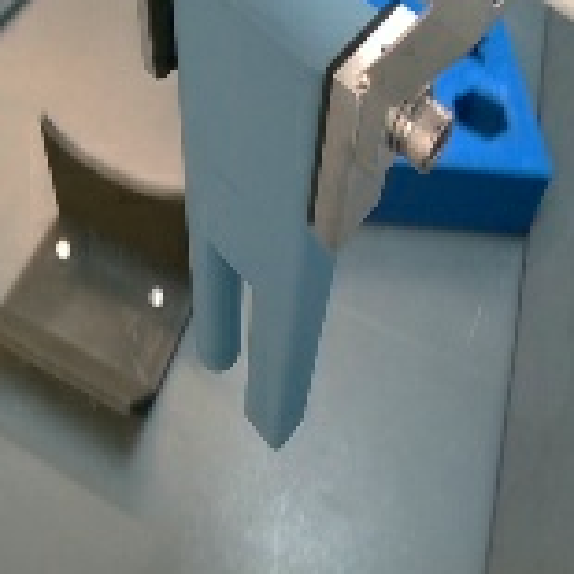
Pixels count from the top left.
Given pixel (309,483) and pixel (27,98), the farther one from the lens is pixel (27,98).
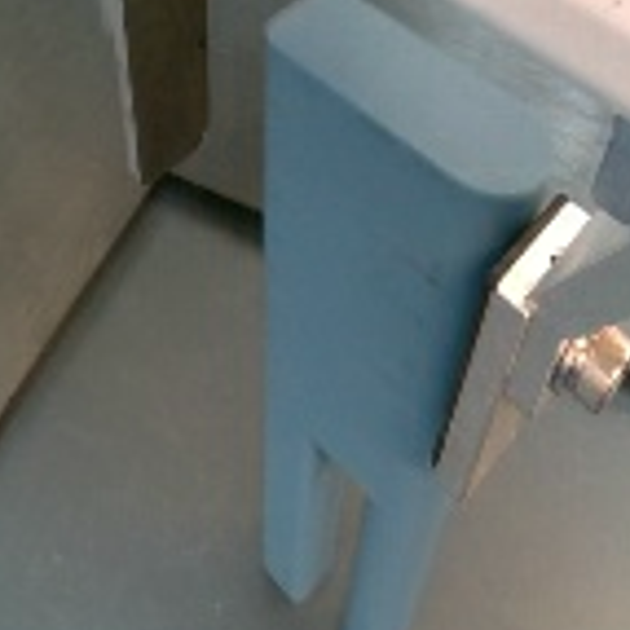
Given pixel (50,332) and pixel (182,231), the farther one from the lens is pixel (182,231).
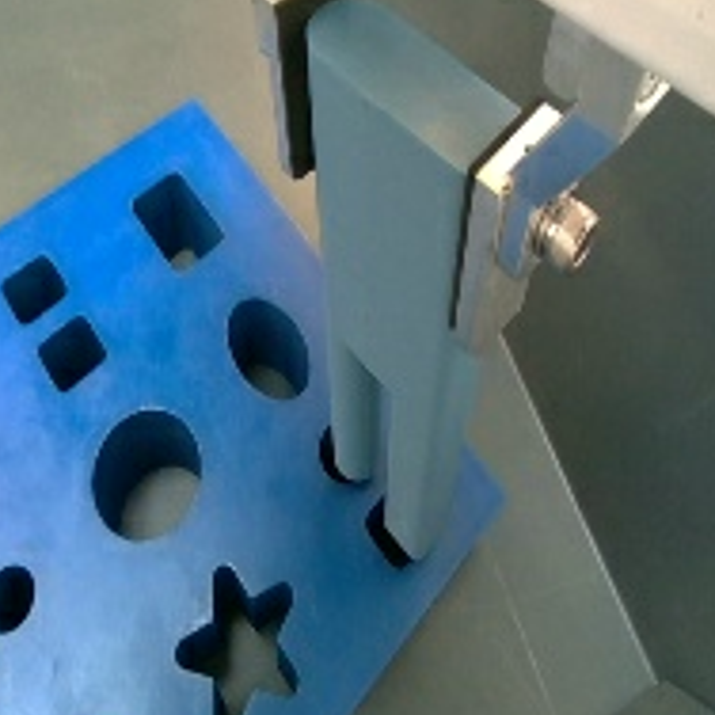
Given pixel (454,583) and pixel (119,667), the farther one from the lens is pixel (454,583).
